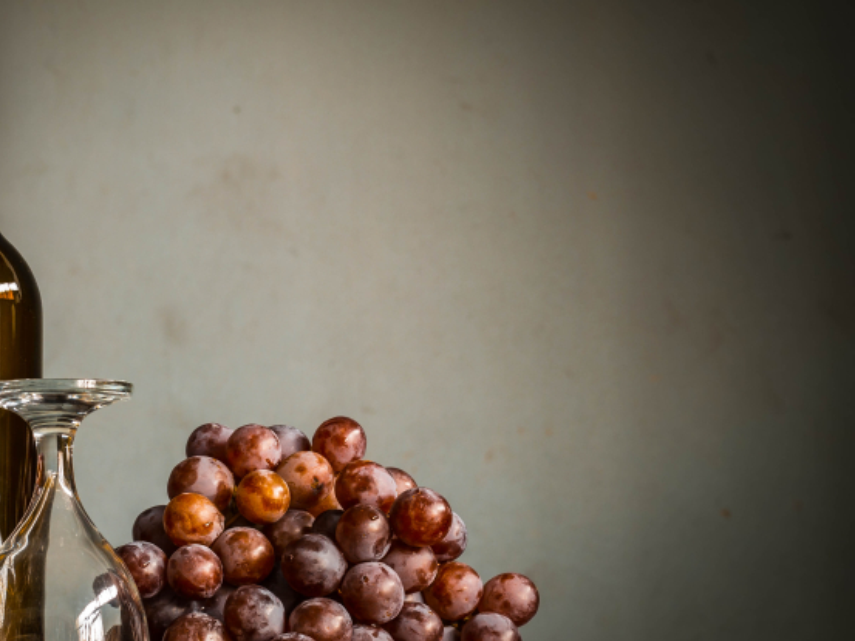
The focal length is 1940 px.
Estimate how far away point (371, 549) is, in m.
0.848
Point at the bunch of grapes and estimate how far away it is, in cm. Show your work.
Pixel: (311, 581)
Endpoints: (126, 544), (527, 621)
Apparent size = sqrt((527 - 126)**2 + (621 - 544)**2) = 408 px
Physical size ~ 18.1 cm
Depth = focal length * physical size / apparent size = 1940 * 18.1 / 408 = 86.1 cm
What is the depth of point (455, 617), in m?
0.883
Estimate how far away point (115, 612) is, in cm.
77.1
